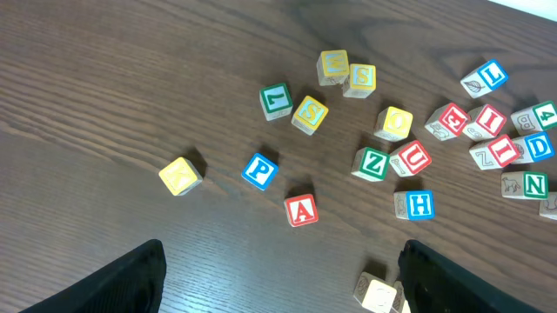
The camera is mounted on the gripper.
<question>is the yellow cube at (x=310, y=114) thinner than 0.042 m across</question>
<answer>Yep.</answer>
